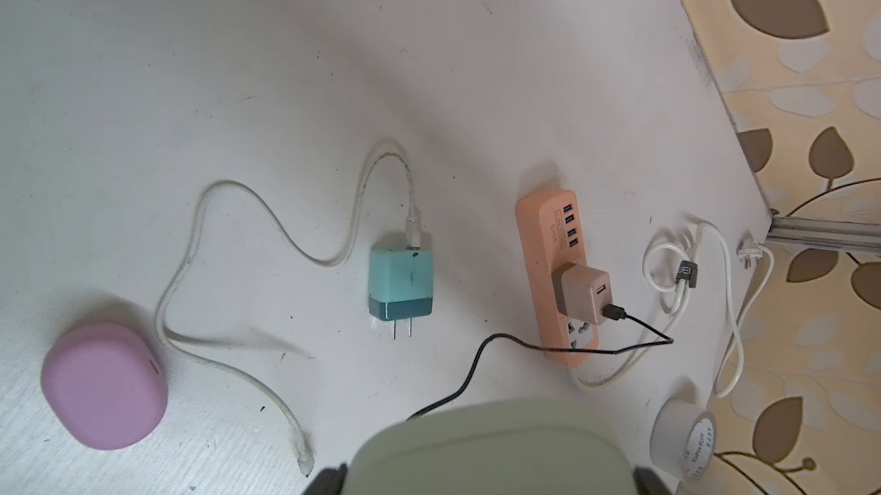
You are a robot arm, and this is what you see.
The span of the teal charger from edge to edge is four centimetres.
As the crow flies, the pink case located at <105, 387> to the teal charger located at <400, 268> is sixteen centimetres.
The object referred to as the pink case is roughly six centimetres long.
